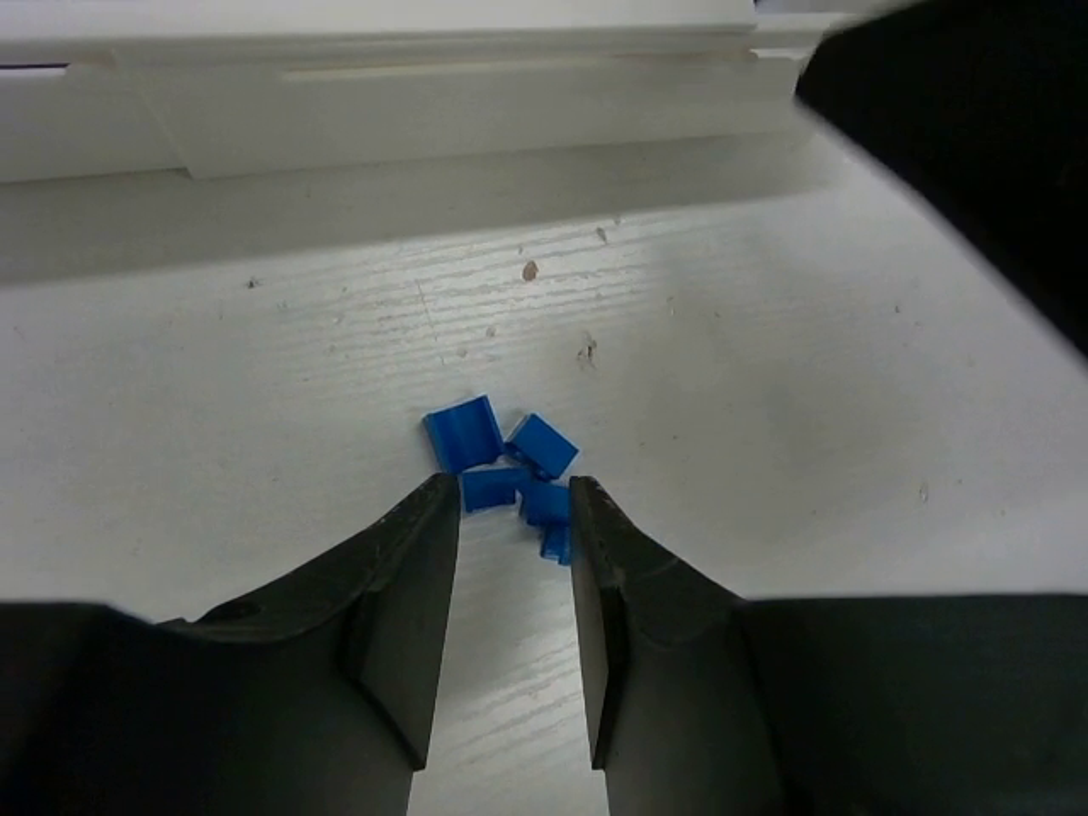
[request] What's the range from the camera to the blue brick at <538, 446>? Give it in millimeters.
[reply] Roughly 168 millimeters.
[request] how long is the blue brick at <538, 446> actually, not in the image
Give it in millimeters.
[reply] around 16 millimeters
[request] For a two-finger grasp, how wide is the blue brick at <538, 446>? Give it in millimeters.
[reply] Best guess: 11 millimeters.
